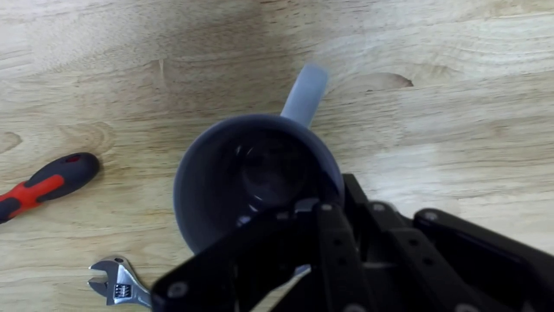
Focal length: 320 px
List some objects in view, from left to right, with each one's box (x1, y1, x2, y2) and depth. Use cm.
1. red and black screwdriver: [0, 153, 100, 223], 27.3 cm
2. adjustable wrench: [88, 256, 151, 308], 29.4 cm

